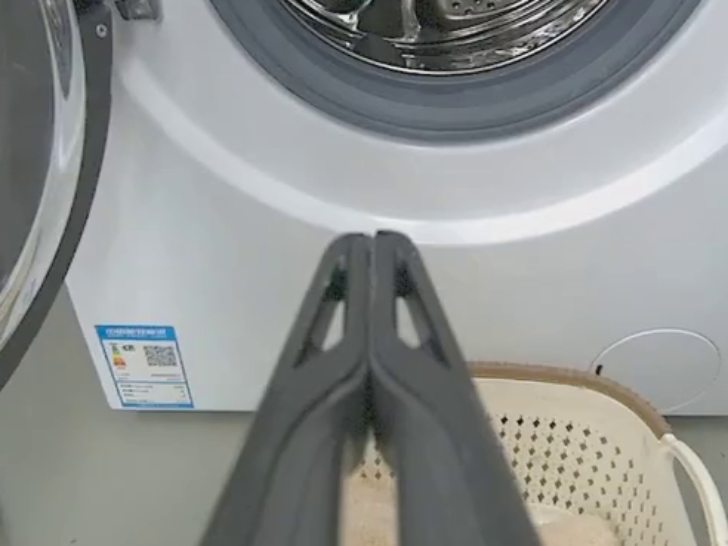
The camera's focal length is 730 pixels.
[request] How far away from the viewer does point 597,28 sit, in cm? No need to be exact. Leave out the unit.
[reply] 47
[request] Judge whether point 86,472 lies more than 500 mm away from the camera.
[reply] yes
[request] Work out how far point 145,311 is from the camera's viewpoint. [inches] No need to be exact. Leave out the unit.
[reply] 24
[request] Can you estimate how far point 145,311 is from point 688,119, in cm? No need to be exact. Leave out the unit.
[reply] 45
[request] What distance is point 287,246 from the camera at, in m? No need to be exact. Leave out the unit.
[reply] 0.56
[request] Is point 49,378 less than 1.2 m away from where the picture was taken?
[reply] yes
